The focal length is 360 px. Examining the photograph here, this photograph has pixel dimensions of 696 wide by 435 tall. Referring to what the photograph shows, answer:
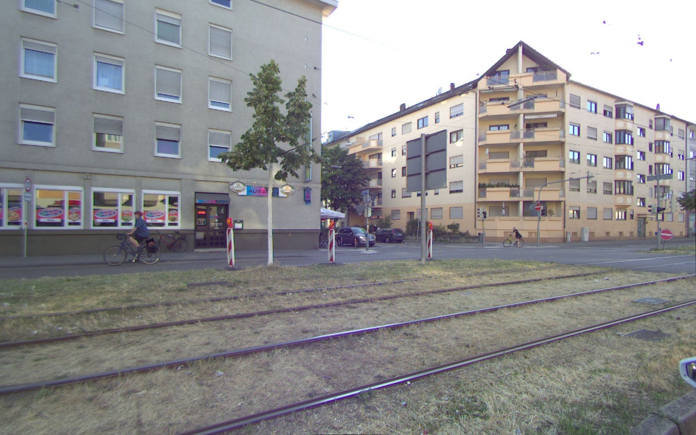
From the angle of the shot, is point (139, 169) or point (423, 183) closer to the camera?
point (423, 183)

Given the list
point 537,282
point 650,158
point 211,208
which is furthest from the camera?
point 650,158

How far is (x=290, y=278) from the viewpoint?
862cm

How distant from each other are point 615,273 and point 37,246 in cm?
2177

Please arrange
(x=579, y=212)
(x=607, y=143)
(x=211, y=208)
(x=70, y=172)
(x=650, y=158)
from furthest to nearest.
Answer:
(x=650, y=158), (x=607, y=143), (x=579, y=212), (x=211, y=208), (x=70, y=172)

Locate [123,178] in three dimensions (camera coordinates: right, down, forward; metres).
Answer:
(-10.84, -1.91, 17.06)

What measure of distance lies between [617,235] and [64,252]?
50.8m

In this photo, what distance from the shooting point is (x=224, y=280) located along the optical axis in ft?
26.6

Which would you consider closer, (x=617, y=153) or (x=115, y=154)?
(x=115, y=154)

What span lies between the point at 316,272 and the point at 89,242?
13.2 meters

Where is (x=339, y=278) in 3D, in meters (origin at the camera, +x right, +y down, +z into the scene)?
(-0.27, 1.38, 8.69)

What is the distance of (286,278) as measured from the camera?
28.0 ft

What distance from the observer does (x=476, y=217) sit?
37.5m

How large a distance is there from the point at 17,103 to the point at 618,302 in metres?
21.7

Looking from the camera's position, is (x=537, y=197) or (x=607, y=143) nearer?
(x=537, y=197)

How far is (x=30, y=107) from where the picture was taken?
15.3 meters

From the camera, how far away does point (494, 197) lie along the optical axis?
3565 cm

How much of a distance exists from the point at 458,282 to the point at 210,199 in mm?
14210

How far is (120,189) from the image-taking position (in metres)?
17.0

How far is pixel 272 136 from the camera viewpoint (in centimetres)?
943

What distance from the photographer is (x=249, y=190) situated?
2001cm

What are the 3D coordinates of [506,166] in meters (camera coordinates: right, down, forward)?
(15.42, -5.08, 35.41)

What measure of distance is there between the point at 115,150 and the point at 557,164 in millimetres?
35939
